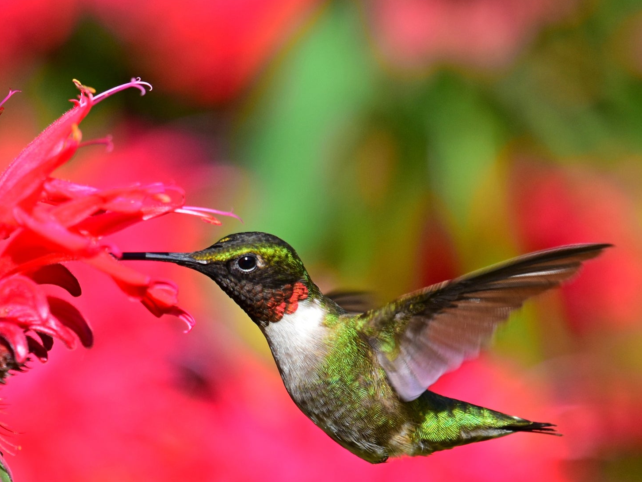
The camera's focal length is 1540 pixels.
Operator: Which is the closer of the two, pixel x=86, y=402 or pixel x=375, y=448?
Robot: It looks like pixel x=375, y=448 is nearer.
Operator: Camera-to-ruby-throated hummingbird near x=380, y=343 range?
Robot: It's 29.1 centimeters away.
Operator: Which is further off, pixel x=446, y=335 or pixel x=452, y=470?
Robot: Pixel x=452, y=470 is the farther one.
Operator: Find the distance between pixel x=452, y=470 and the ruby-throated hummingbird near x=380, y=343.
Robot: approx 9.7 centimeters
